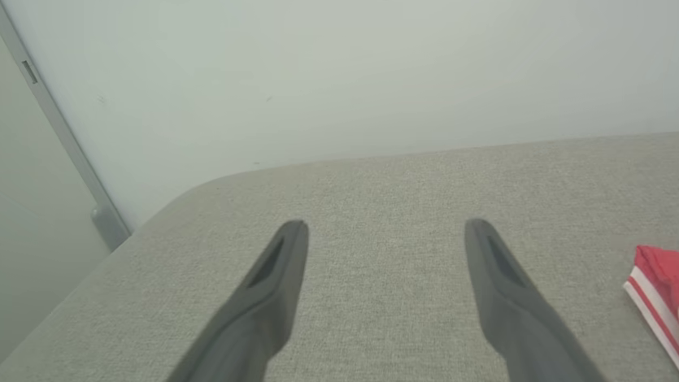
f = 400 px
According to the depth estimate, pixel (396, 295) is 0.265 m from the camera.
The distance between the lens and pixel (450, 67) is 0.575 m.
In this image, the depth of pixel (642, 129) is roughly 0.537 m.
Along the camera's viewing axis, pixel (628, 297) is 0.213 m out.
